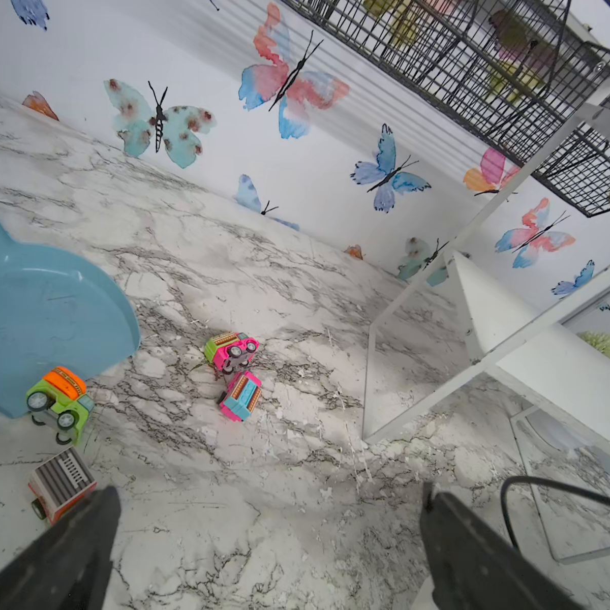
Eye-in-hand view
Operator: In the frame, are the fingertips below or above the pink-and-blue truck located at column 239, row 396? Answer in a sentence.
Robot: In the frame, the fingertips are below the pink-and-blue truck located at column 239, row 396.
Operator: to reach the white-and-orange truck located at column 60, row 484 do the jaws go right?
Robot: No
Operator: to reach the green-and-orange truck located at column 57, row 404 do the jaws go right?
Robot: No
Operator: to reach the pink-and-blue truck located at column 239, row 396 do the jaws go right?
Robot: No
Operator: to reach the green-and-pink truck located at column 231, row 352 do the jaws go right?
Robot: No
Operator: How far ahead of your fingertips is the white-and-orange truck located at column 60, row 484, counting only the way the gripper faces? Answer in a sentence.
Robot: The forward offset of the white-and-orange truck located at column 60, row 484 from the gripper's fingertips along the gripper's axis is 3.1 in.
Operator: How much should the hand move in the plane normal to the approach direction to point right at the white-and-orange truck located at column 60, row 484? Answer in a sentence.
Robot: To line the gripper up with the white-and-orange truck located at column 60, row 484 in its own frame, it should move 5.0 in to the left and 3.7 in down.
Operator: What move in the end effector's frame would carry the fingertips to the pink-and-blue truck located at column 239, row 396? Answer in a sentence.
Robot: The hand-frame displacement from the fingertips to the pink-and-blue truck located at column 239, row 396 is 1.0 in to the left, 4.5 in down and 7.1 in forward.
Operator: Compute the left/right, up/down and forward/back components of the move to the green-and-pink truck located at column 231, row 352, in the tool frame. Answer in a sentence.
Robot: The fingertips will meet the green-and-pink truck located at column 231, row 352 after a gripper-frame move of 1.4 in to the left, 3.9 in down and 8.8 in forward.
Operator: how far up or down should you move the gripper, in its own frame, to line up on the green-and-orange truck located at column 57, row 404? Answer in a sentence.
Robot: For the arm to point straight at the green-and-orange truck located at column 57, row 404, its up/down shift in the tool frame is 3.0 in down.
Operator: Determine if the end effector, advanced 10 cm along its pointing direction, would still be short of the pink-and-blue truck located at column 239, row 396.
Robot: Yes
